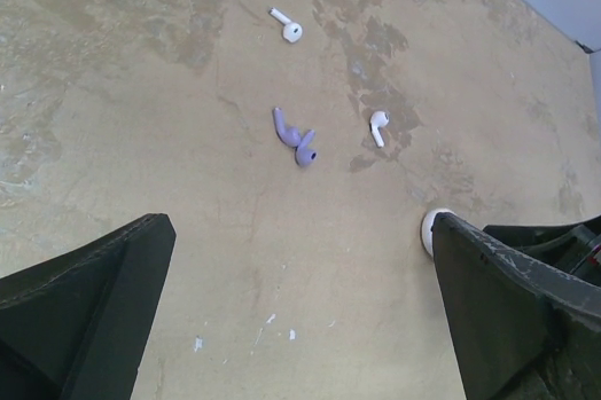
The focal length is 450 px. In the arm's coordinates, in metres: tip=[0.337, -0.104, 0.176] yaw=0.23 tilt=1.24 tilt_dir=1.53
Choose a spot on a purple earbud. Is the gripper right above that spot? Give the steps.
Purple earbud: pixel (289, 135)
Spot straight below the gripper: (143, 253)
Error right in the picture ≈ 0.095 m
Error up in the picture ≈ 0.093 m
Picture right, in the arm's axes = (cos(yaw), sin(yaw)) = (cos(0.23), sin(0.23)) = (0.974, 0.228)
Picture up, in the arm's axes = (-sin(yaw), cos(yaw)) = (-0.228, 0.974)
Move = error right · picture right + error up · picture up = 0.095 · (0.974, 0.228) + 0.093 · (-0.228, 0.974) = (0.071, 0.112) m
Goal = tip + move = (0.337, -0.104) + (0.071, 0.112) = (0.408, 0.008) m
Length of the move = √(0.071² + 0.112²) = 0.133 m
Lined up (within 0.02 m)? 0.133 ≥ 0.02, so no
